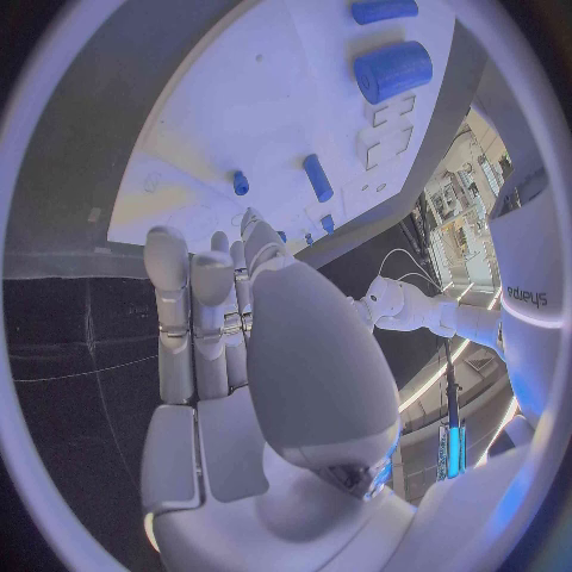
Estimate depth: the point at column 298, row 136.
roughly 12.8cm
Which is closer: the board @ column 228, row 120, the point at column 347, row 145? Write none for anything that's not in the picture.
the board @ column 228, row 120
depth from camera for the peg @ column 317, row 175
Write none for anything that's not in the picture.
roughly 13.9cm
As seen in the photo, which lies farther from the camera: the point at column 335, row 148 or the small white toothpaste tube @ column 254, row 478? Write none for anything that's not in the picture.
none
